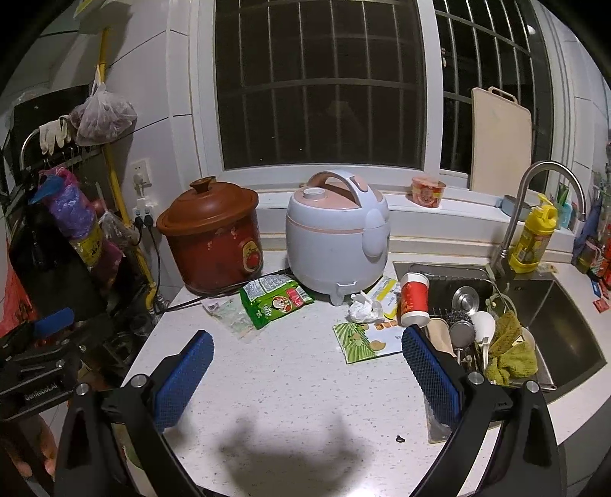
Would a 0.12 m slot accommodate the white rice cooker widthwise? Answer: no
